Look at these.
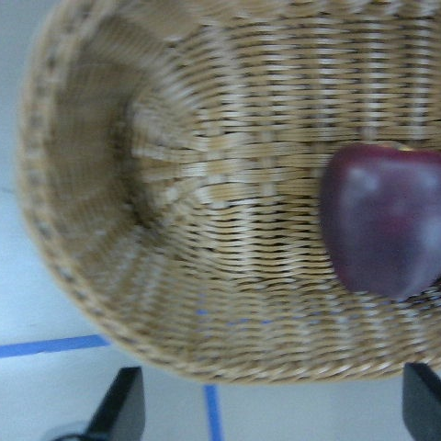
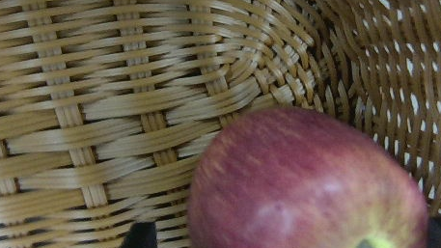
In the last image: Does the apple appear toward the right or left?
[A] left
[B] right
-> [B]
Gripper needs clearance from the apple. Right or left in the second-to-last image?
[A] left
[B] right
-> [A]
